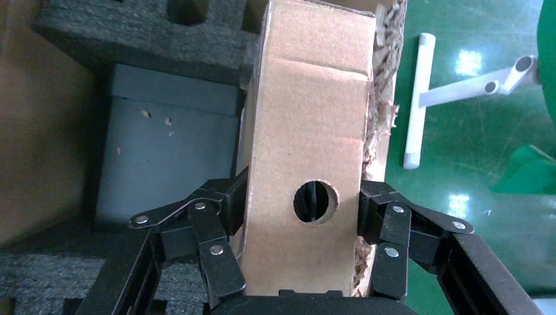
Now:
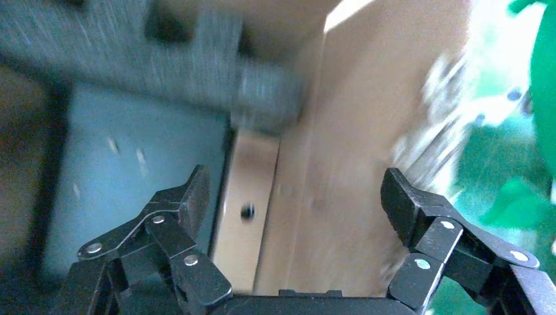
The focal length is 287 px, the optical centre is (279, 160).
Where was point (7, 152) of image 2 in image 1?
[68, 120]
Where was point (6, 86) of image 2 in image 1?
[64, 67]
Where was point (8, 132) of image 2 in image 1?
[68, 104]
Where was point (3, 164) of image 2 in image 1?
[66, 129]
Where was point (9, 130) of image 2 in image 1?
[68, 103]
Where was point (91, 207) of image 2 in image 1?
[132, 165]
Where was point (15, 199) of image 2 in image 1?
[76, 158]
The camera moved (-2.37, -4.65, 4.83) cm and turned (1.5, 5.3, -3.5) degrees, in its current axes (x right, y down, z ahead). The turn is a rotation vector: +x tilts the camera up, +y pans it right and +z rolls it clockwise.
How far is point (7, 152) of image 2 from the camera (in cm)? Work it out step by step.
In image 1: (68, 120)
Lens distortion: small
With the camera's turn undone = (68, 120) rotated by (-1.5, -5.3, 3.5) degrees = (28, 110)
Disparity in y = 110 − 152 = -42 px
Pixels from centre = 110 − 160 = -50 px
Depth = (focal length × move down − pixels from centre × move ahead) ÷ disparity = (287 × (-4.65) − (-50) × 4.83) ÷ (-42) = (-1334.55 − (-241.5)) ÷ (-42) = -1093.05 ÷ (-42) = 26.0 cm
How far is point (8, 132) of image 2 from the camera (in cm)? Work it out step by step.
In image 1: (68, 104)
Lens distortion: small
With the camera's turn undone = (68, 104) rotated by (-1.5, -5.3, 3.5) degrees = (29, 93)
Disparity in y = 93 − 132 = -39 px
Pixels from centre = 93 − 160 = -67 px
Depth = (focal length × move down − pixels from centre × move ahead) ÷ disparity = (287 × (-4.65) − (-67) × 4.83) ÷ (-39) = (-1334.55 − (-323.61)) ÷ (-39) = -1010.94 ÷ (-39) = 25.9 cm
